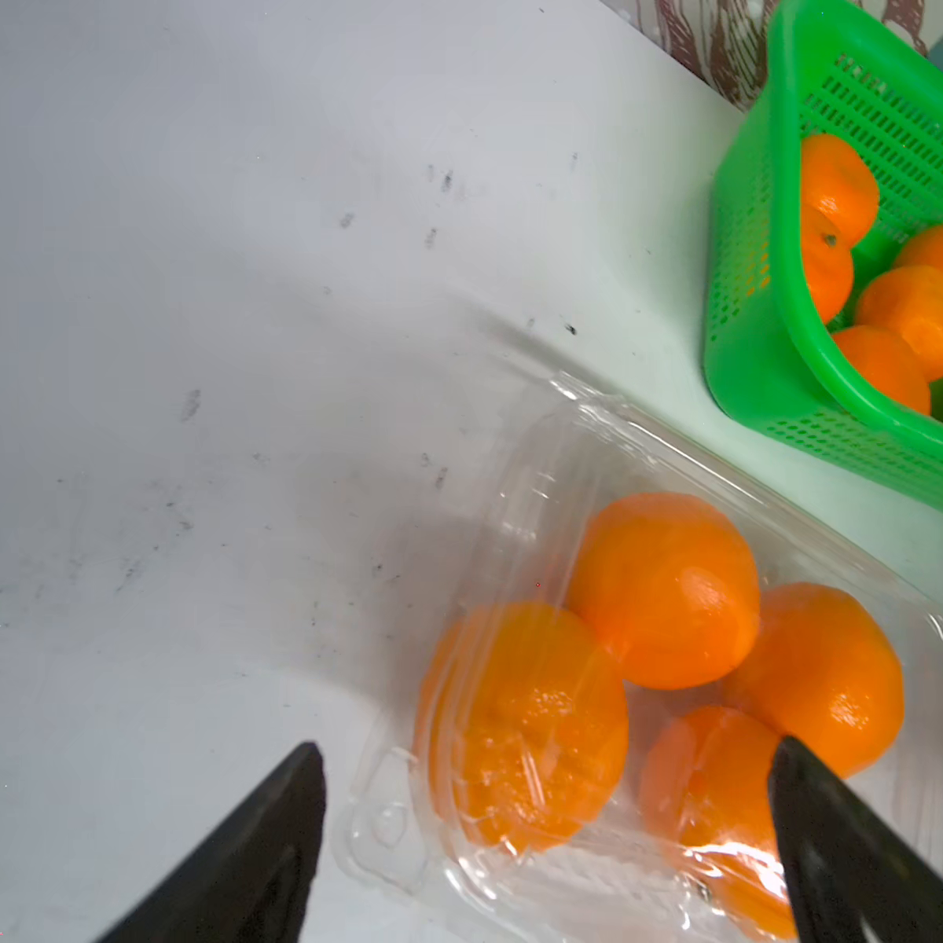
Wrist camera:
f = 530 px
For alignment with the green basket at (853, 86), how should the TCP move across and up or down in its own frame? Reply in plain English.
Move the gripper 20.4 centimeters right and 13.7 centimeters up.
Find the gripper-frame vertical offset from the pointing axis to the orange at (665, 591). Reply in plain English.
The gripper's vertical error to the orange at (665, 591), expressed in its own frame, is 3.7 centimeters down.
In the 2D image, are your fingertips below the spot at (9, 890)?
No.
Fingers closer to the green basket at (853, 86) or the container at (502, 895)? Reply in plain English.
The container is closer.
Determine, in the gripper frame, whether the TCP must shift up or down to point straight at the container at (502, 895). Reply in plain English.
In the gripper frame, pointing straight at the container at (502, 895) requires the gripper to move down.
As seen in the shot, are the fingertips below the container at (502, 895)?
No.
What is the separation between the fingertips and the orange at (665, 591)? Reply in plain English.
Approximately 10.4 centimeters.
